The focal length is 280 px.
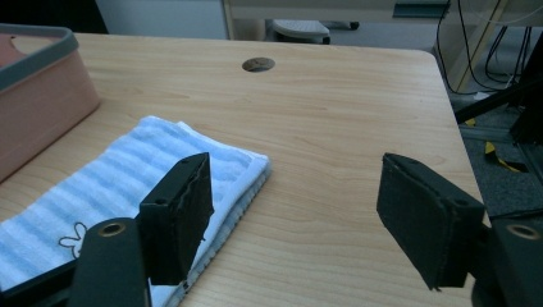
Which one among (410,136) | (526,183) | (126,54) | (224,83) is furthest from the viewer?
(526,183)

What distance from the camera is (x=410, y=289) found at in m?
0.172

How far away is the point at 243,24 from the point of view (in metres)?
1.563

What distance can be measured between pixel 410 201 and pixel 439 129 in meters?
0.243

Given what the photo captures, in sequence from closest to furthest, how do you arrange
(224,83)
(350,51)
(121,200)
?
1. (121,200)
2. (224,83)
3. (350,51)

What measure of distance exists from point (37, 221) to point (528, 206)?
119.4 centimetres

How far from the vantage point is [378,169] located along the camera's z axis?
0.247m

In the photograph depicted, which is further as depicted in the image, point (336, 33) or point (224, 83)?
point (336, 33)

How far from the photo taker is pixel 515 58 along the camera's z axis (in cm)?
140.5

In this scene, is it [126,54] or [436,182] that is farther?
[126,54]

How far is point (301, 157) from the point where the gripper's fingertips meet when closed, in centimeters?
15.3

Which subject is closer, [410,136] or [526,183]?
[410,136]

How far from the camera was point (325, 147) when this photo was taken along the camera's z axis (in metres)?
0.271

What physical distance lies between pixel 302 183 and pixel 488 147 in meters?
1.148

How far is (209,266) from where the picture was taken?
19.1cm

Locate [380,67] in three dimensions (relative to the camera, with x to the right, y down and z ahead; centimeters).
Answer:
(15.2, -11.9, 38.3)

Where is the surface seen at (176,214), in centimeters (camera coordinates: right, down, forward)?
(-2.3, 1.5, 6.8)

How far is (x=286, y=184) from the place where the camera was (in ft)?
0.789

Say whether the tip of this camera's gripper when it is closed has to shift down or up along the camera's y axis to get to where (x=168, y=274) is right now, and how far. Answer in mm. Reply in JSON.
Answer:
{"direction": "down", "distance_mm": 24}

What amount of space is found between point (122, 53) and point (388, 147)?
462 mm

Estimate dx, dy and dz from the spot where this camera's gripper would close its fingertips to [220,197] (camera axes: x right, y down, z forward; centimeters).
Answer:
(-4.7, 2.7, 10.0)

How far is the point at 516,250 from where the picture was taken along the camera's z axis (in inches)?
2.16

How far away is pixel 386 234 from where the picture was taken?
0.655 ft

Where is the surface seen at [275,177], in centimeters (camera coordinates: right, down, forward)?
(0.4, 2.1, 24.8)

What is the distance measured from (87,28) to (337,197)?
152.3 centimetres

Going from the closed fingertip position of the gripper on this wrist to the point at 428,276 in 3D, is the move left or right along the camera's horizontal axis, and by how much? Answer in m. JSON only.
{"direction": "right", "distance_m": 0.033}

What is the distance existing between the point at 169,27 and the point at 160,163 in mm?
1473
